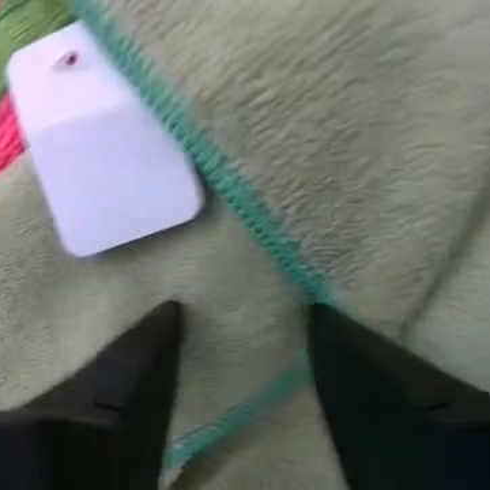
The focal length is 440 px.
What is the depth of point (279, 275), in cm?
11.0
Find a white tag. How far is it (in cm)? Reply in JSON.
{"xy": [104, 151], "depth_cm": 10.3}
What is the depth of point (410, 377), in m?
0.07
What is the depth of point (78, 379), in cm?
6.7
